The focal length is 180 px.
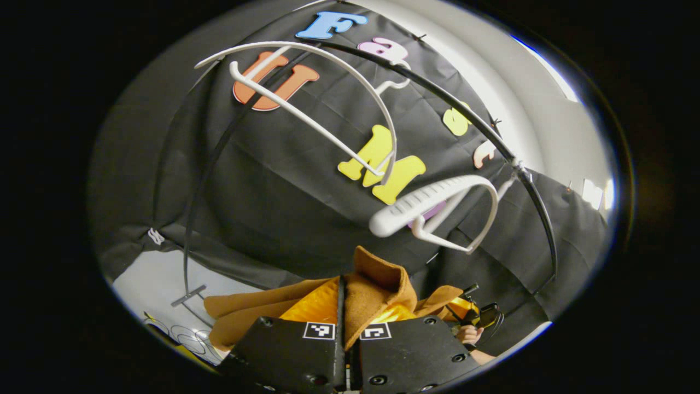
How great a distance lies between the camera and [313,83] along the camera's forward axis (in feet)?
1.63

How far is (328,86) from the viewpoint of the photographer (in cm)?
51.7

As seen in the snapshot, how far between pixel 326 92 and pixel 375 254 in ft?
2.99

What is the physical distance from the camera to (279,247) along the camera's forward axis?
824 millimetres

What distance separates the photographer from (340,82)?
51.7 centimetres

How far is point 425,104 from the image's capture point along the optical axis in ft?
2.01

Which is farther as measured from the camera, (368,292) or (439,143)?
(439,143)

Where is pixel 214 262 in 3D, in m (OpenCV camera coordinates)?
(-0.862, 0.437, 0.816)

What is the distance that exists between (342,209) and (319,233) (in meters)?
0.18

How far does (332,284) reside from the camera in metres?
0.12

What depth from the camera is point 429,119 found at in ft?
2.13

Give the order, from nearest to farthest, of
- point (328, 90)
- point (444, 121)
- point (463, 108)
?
1. point (463, 108)
2. point (328, 90)
3. point (444, 121)

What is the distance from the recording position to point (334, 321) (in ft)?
0.24

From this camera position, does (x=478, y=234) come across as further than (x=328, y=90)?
Yes

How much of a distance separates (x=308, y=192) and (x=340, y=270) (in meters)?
0.59

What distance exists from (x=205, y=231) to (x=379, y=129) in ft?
3.52

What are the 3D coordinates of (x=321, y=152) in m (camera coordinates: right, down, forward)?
(-0.099, -0.214, 0.628)

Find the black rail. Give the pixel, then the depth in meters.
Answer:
(483, 128), 0.158 meters

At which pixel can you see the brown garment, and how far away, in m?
(378, 284), 0.113 m
